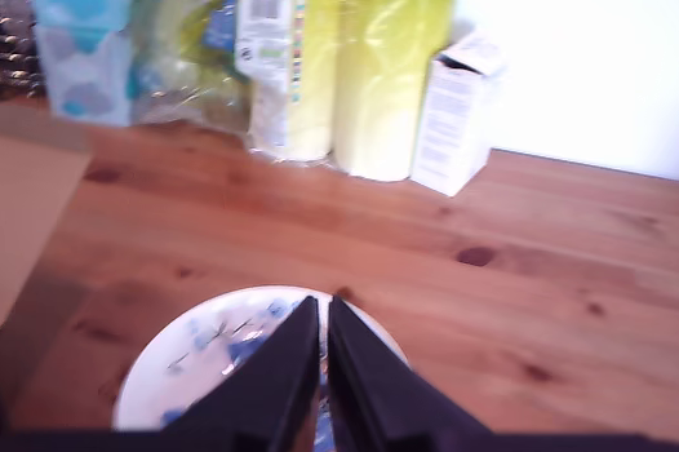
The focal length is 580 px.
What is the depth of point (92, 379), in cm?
43.1
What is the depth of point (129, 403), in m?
0.38
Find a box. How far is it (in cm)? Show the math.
Position in the image: (452, 150)
Edges: (445, 193), (472, 33)
Size in the image = √((472 − 445)² + (193 − 33)²) = 162 px
True size ≈ 17.3 cm
Depth = focal length × true size / size in the image = 580 × 17.3 / 162 = 61.9 cm
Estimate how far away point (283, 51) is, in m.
0.59
